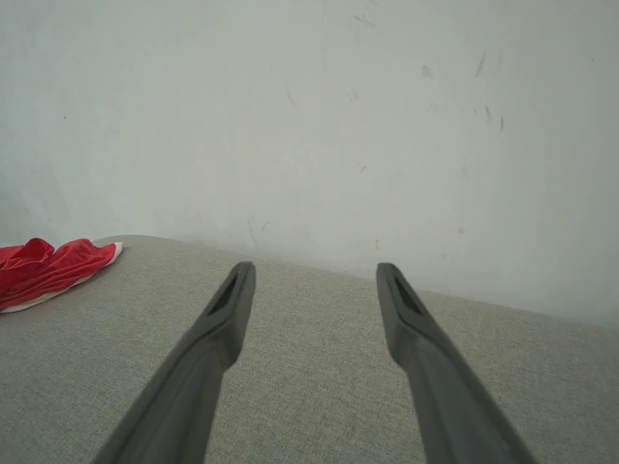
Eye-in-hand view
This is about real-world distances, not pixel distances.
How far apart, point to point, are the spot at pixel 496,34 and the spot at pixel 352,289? 32.9 centimetres.
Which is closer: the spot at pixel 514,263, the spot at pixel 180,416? The spot at pixel 180,416.
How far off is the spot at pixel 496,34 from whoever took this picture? 32.9 centimetres.
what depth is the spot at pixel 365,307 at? 36.7 centimetres.
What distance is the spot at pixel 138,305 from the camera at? 36.7 centimetres.
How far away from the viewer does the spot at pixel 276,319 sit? 34.4 centimetres.
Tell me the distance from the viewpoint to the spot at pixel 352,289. 40.2 centimetres.
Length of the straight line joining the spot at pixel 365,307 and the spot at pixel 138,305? 26.0 centimetres.
